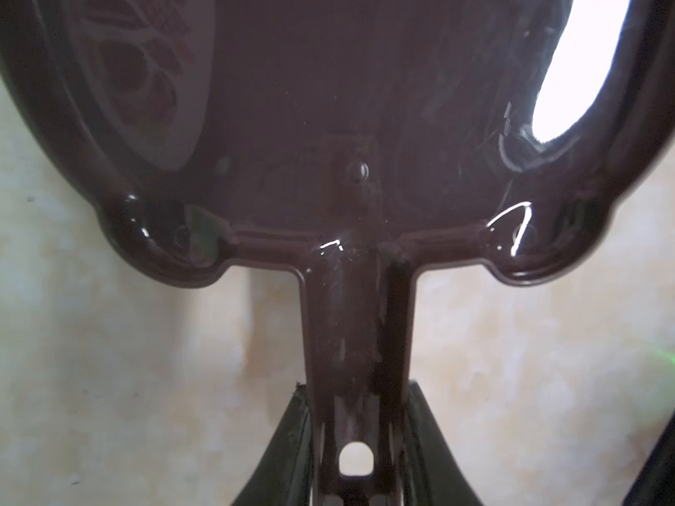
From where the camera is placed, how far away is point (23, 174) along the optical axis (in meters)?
0.113

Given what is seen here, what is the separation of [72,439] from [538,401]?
9.17 inches

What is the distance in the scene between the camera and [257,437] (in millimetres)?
149

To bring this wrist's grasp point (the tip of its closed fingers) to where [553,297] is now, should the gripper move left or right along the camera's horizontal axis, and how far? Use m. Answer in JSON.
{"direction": "right", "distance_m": 0.096}

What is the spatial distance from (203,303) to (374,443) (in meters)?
0.092

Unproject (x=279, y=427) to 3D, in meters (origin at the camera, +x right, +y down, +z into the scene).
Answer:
(-0.014, 0.039, 0.070)

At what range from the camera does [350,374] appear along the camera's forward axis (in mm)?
76

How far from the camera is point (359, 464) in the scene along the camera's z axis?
0.210 ft

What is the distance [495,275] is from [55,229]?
0.163 metres

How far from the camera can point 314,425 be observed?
0.075 metres

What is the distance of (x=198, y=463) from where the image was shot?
0.153m

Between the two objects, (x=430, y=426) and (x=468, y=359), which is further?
(x=468, y=359)

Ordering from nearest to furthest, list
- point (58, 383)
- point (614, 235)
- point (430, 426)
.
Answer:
point (430, 426) → point (614, 235) → point (58, 383)

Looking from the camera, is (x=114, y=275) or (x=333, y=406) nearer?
(x=333, y=406)

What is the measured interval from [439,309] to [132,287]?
0.135 meters

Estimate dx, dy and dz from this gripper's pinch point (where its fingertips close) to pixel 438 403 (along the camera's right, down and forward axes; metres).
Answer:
(0.047, 0.024, 0.047)

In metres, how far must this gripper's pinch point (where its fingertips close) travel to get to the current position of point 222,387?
0.074

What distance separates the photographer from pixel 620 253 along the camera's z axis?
0.396ft

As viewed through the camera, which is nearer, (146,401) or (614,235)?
(614,235)

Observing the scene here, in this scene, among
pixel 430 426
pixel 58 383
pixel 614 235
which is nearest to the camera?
pixel 430 426

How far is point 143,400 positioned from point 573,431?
221mm

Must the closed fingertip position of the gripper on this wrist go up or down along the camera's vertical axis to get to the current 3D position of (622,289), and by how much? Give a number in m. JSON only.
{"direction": "up", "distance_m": 0.031}

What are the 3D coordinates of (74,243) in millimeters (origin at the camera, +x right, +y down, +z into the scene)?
(-107, -4, 120)

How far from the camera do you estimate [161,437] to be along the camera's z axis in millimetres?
148

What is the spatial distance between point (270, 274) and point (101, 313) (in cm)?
7.5

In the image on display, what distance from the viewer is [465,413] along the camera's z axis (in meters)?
0.145

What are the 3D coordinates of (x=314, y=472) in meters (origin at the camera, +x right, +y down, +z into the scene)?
(-0.006, 0.052, 0.075)
